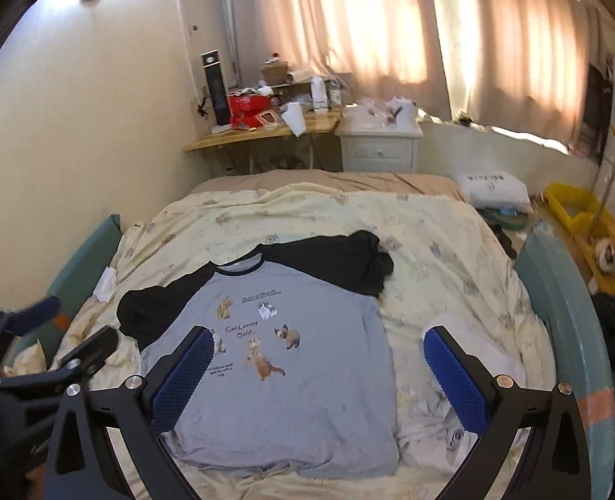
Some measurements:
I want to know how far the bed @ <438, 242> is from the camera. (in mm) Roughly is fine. about 668 mm
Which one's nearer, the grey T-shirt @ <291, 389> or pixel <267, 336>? the grey T-shirt @ <291, 389>
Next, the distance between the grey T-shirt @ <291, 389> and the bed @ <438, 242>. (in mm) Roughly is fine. about 558 mm
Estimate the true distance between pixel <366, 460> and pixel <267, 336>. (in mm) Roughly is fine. about 367 mm
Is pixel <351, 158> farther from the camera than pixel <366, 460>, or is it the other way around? pixel <351, 158>
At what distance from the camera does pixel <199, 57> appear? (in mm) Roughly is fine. about 1179 mm
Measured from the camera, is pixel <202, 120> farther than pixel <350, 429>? yes
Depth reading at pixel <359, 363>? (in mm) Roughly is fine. about 506 mm
